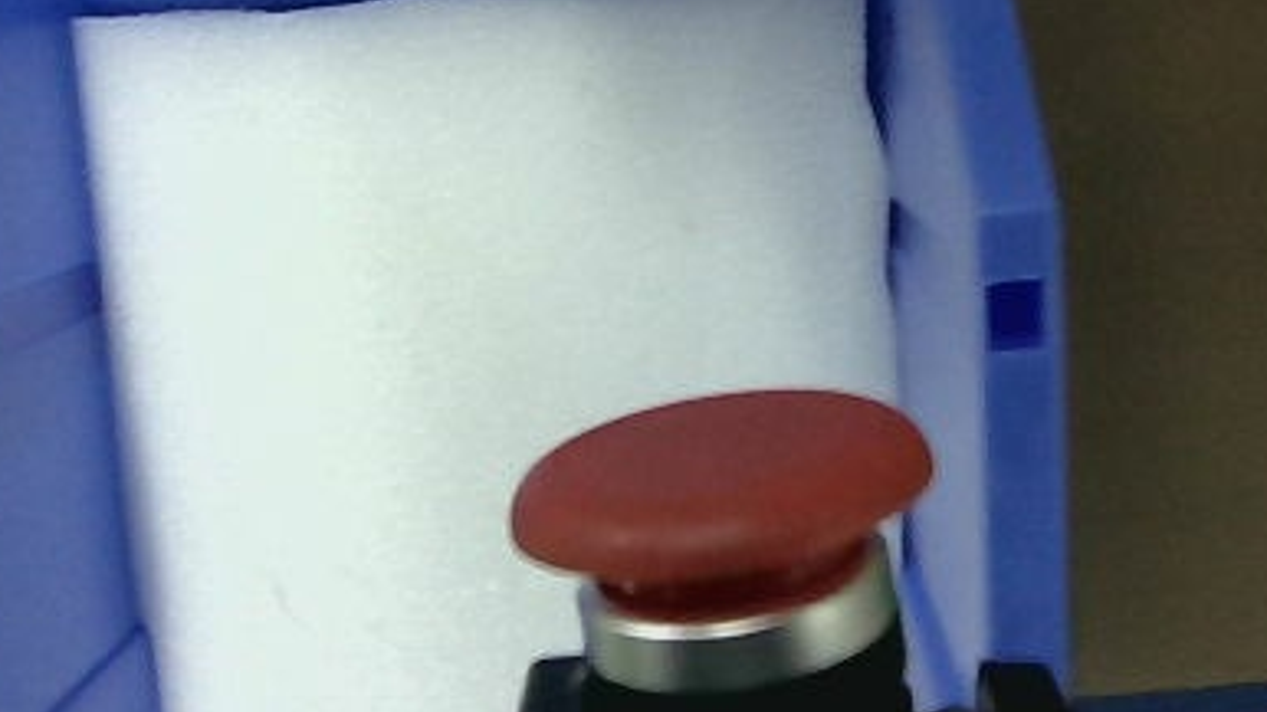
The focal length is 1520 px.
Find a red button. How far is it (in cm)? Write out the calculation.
Pixel: (727, 506)
Edge pixels: (519, 547), (931, 464)
Size in the image = √((931 - 519)² + (547 - 464)²) = 420 px
Physical size ≈ 4.2 cm
Depth = focal length · physical size / size in the image = 1520 · 4.2 / 420 = 15.2 cm
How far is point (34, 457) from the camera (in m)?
0.302
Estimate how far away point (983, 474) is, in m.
0.224
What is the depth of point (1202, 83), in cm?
35.2
